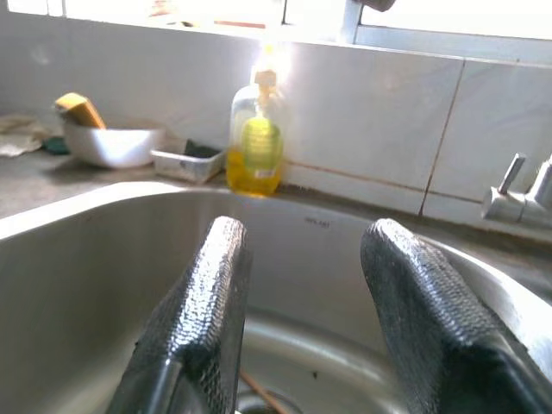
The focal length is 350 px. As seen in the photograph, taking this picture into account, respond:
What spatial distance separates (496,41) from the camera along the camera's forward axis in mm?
413

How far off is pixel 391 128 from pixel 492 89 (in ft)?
0.366

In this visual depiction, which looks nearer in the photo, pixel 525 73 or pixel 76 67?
pixel 525 73

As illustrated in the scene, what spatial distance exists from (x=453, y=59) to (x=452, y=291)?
1.318 ft

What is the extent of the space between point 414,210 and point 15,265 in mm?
418

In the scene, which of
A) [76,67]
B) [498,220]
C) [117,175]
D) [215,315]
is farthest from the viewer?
[76,67]

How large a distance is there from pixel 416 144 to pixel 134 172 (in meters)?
0.355

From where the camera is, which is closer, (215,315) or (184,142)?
(215,315)

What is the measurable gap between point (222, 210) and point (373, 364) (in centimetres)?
26.0

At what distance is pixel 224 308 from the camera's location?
64 mm

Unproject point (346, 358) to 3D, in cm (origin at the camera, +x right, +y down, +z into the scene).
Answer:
(8.8, 19.0, 42.9)

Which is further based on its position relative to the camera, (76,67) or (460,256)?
(76,67)

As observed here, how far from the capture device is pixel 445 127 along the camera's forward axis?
406 millimetres

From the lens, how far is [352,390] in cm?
40.9

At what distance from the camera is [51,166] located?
44.4cm

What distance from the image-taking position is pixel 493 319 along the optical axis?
60mm

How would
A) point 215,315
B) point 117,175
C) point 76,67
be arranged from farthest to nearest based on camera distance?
point 76,67 → point 117,175 → point 215,315

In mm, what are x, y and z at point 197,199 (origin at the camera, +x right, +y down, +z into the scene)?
(-94, -4, 428)

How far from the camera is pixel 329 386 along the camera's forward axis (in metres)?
0.416

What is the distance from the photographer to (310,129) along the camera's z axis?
0.457 meters

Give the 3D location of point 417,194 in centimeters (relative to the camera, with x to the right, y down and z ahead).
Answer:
(17.8, -1.0, 43.6)

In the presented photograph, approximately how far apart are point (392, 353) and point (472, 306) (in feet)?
0.087

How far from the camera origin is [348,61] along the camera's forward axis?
0.422 metres
